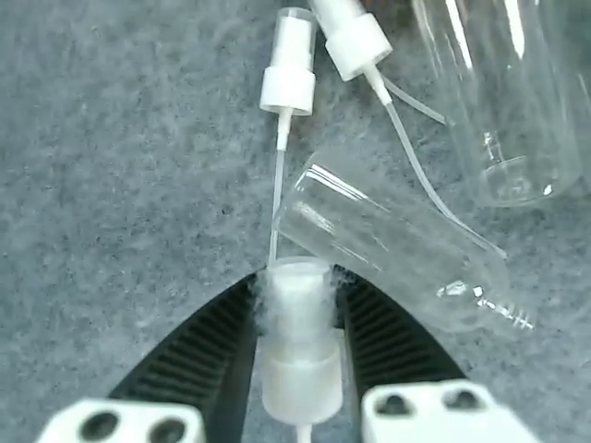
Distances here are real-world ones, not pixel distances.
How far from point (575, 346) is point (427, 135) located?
118 millimetres

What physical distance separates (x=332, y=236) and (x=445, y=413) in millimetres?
127

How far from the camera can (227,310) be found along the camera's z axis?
11.5cm

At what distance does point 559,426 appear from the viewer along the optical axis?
0.646 feet

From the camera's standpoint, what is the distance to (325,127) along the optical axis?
0.192 m

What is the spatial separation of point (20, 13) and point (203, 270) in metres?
0.156

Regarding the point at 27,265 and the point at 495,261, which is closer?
the point at 495,261

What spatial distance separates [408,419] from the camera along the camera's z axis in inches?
2.86

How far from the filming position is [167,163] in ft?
0.668

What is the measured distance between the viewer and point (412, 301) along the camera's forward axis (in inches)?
7.75

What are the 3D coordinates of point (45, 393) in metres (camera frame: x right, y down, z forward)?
(-0.138, 0.095, 0.230)

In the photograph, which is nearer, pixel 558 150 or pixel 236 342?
pixel 236 342

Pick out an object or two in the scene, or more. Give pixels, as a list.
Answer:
- clear bottle (397, 245)

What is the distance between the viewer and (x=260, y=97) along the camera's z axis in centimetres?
19.4

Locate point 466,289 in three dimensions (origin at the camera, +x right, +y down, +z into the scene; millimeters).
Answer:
(79, 32, 193)

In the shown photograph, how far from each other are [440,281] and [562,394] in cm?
7.8

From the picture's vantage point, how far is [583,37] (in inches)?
6.81

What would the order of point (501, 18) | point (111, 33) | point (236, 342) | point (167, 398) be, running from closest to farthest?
point (167, 398)
point (236, 342)
point (501, 18)
point (111, 33)
